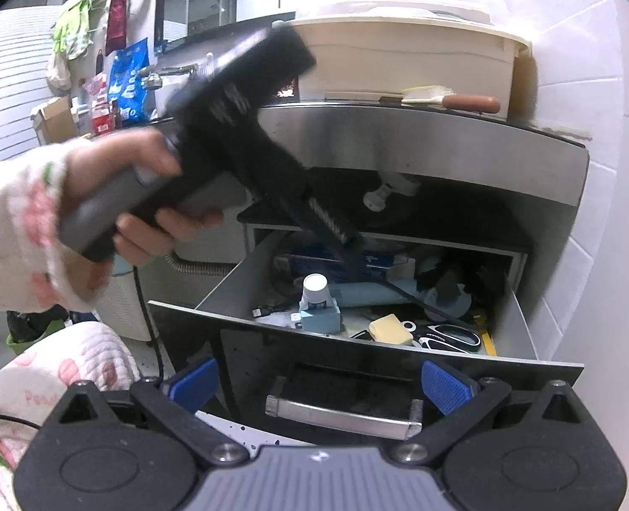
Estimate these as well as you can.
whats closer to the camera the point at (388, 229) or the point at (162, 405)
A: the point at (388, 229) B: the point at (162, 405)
B: the point at (162, 405)

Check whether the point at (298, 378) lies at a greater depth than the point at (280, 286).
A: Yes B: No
B: No

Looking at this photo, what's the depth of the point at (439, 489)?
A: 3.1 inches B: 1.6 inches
B: 1.6 inches

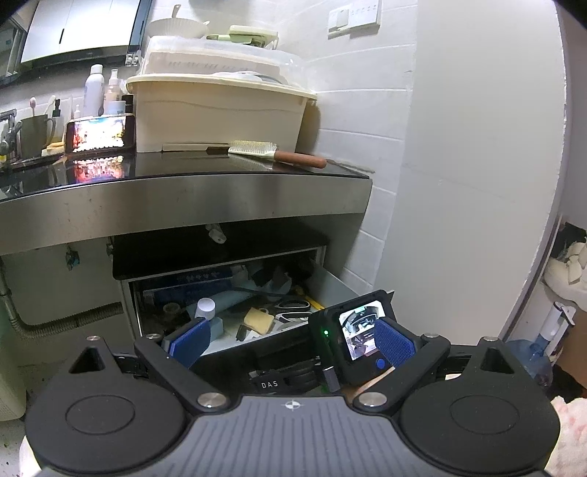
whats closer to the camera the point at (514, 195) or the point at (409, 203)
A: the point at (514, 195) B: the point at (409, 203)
A: the point at (514, 195)

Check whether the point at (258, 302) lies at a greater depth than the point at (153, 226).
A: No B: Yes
B: Yes

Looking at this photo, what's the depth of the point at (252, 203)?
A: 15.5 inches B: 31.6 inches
A: 15.5 inches

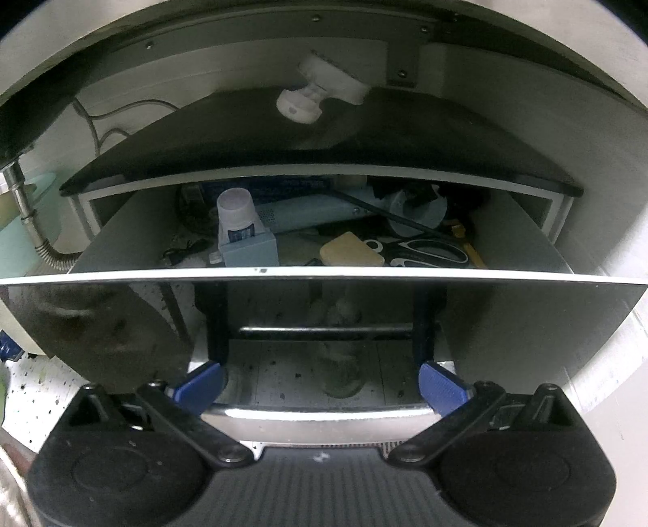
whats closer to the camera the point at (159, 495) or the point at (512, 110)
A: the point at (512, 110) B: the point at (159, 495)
B: the point at (159, 495)

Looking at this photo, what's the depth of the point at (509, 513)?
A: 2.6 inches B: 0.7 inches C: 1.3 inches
C: 1.3 inches

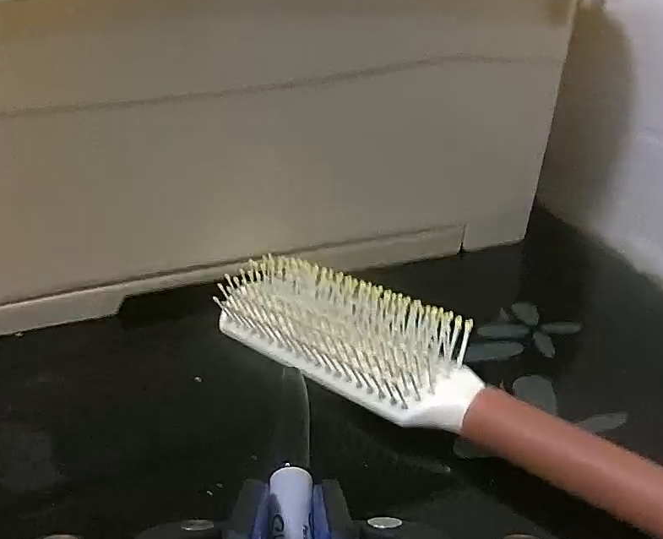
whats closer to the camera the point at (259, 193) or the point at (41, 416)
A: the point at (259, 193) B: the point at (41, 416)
B: the point at (41, 416)

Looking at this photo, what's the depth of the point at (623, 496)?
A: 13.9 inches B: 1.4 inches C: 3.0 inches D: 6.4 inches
D: 6.4 inches

